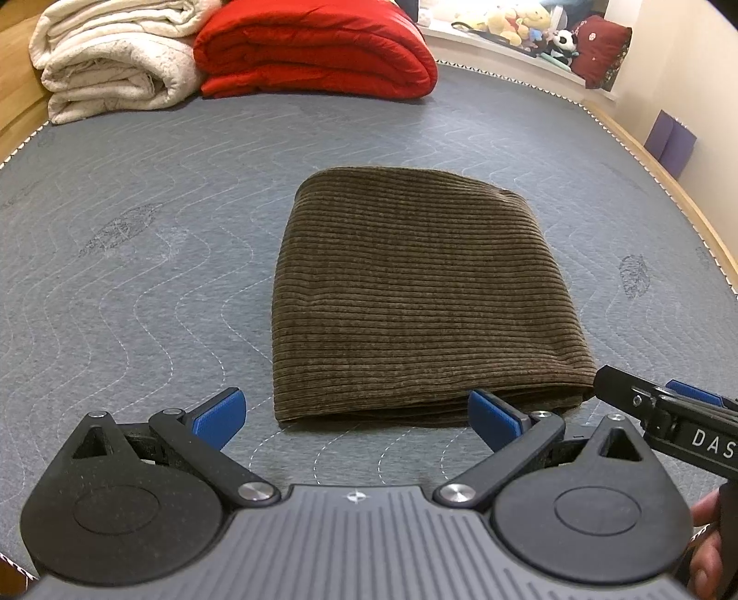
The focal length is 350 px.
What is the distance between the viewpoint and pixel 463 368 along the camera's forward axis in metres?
0.25

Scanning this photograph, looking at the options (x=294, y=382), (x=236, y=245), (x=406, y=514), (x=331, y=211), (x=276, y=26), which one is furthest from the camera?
(x=276, y=26)

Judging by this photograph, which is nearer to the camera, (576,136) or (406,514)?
(406,514)

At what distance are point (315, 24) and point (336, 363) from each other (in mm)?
726

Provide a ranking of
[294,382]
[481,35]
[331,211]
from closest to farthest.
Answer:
[294,382]
[331,211]
[481,35]

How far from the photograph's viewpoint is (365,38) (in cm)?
57.9

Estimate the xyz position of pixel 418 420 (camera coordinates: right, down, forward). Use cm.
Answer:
(4.8, 8.9, 27.7)

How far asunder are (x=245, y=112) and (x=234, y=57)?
181 millimetres

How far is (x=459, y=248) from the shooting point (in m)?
0.30

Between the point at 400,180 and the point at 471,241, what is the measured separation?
0.09 m

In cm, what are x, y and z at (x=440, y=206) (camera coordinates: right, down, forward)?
(7.7, -10.3, 31.9)

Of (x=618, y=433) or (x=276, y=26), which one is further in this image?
(x=276, y=26)

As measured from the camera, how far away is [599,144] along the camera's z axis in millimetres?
825

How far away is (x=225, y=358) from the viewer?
0.30 m

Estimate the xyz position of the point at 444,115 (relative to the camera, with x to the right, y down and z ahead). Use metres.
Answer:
(0.196, -0.465, 0.704)

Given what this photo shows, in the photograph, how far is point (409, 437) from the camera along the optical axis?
27.0 centimetres

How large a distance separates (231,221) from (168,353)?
0.19m

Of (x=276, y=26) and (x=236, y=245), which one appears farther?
(x=276, y=26)

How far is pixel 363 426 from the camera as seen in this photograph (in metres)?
0.27

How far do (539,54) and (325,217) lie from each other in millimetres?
1517

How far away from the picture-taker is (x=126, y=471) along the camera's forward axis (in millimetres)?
58

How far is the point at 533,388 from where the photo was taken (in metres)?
0.26

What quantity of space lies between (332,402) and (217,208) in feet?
1.05
